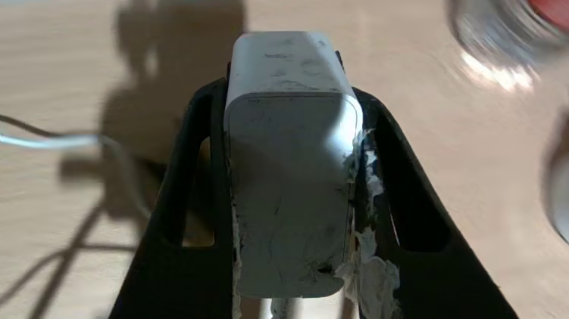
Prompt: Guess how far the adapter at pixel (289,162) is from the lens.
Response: It's 10.6 cm away.

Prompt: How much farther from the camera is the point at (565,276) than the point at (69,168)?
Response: 3.9 cm, approximately.

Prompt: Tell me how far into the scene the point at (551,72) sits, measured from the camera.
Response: Depth: 28.6 cm.

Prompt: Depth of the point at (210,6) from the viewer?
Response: 25.5 cm, roughly.

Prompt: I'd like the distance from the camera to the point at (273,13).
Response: I'd say 26.1 cm.

